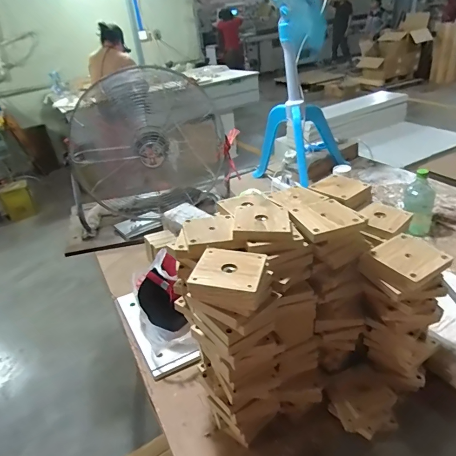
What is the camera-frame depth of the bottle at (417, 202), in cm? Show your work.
Edges: (424, 168), (414, 236)
True span across the view ~ 20.2 cm
Span in pixels = sqrt((424 - 414)**2 + (236 - 168)**2) = 69 px
Focal length ~ 360 px
Distance = focal length * true span / span in pixels = 360 * 20.2 / 69 = 105.4 cm
